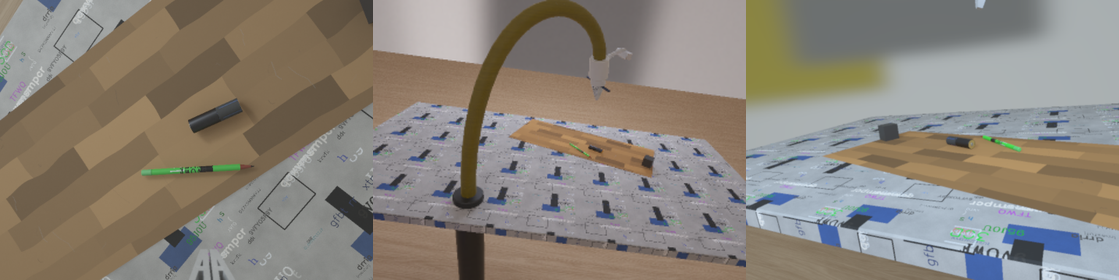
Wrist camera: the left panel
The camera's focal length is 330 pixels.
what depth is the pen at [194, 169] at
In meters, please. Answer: 0.414 meters
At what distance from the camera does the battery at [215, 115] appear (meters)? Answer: 0.393 meters
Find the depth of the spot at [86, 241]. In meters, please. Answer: 0.455 meters
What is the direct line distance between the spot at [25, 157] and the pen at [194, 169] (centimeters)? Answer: 23.5 centimeters
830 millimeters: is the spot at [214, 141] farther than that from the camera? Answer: No
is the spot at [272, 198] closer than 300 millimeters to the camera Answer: No
